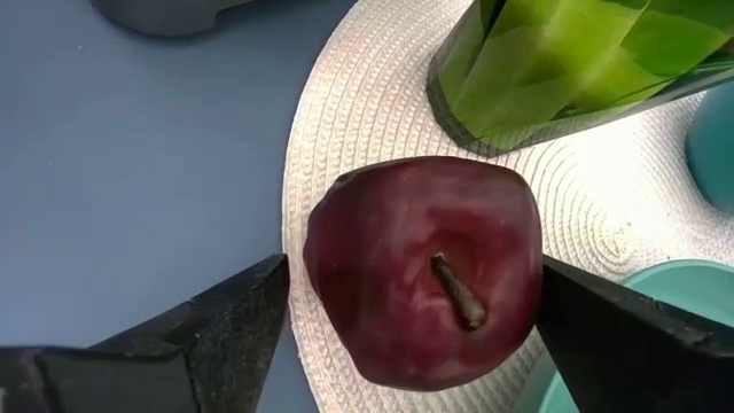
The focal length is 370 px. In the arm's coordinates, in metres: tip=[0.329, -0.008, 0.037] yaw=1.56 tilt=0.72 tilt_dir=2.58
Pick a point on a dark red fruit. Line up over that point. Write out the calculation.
Dark red fruit: at (418, 270)
Going straight down, the gripper lands at: (404, 274)
Offset right in the picture ≈ -0.011 m, ignoring height (the point only appears right of the landing spot because of the viewpoint)
Offset up in the picture ≈ -0.001 m
Picture right, in the arm's axes = (cos(yaw), sin(yaw)) = (cos(1.56), sin(1.56)) = (0.011, 1.000)
Picture up, in the arm's axes = (-sin(yaw), cos(yaw)) = (-1.000, 0.011)
Move = offset right × picture right + offset up × picture up = -0.011 × (0.011, 1.000) + (-0.001) × (-1.000, 0.011) = (0.001, -0.011) m
New position = tip + move = (0.329, -0.008) + (0.001, -0.011) = (0.330, -0.019) m
Distance to move = √(0.001² + (-0.011)²) = 0.011 m
Lined up already (within 0.02 m)? 0.011 < 0.02, so yes
